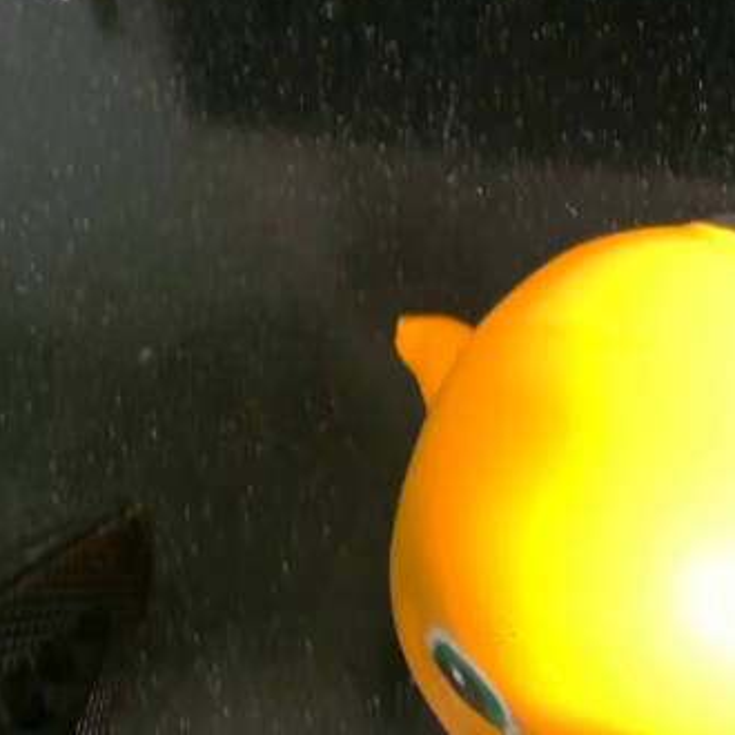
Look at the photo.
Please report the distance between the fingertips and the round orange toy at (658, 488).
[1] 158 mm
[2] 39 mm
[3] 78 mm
2
